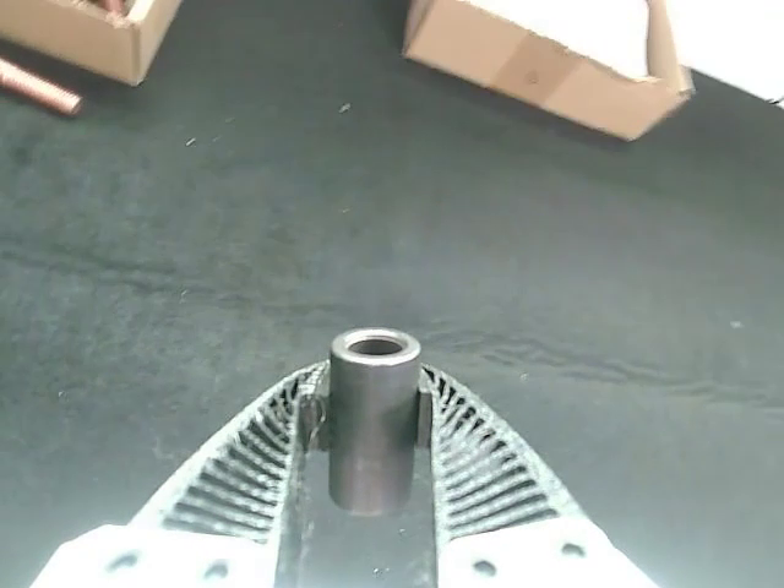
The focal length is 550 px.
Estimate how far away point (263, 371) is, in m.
0.248
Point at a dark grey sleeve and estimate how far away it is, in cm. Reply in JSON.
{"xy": [374, 423], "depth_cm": 11.7}
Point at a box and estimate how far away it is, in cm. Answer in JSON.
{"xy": [539, 55], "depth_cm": 34.6}
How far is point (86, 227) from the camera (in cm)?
24.5
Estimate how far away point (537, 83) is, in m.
0.365
